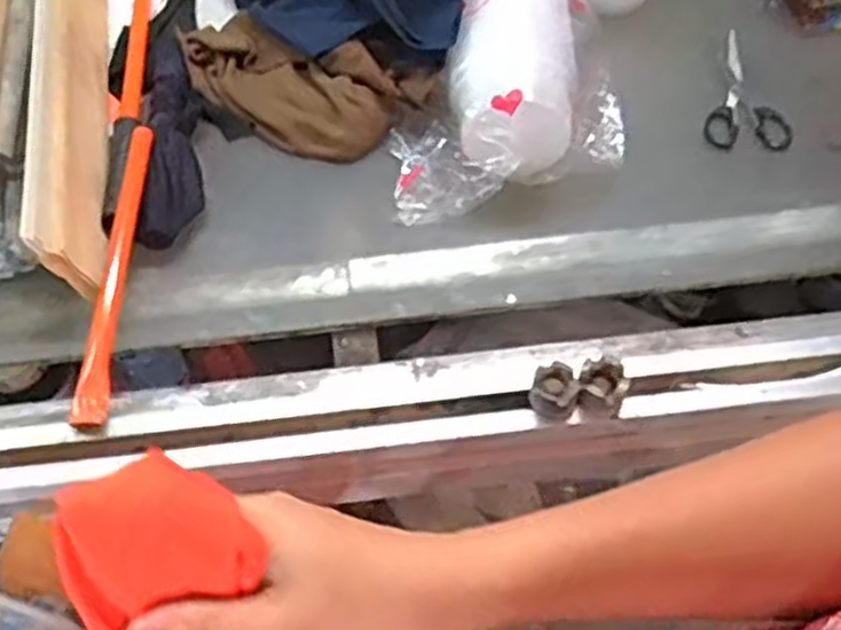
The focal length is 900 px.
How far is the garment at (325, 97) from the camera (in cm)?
91.3
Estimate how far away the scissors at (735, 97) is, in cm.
90.2
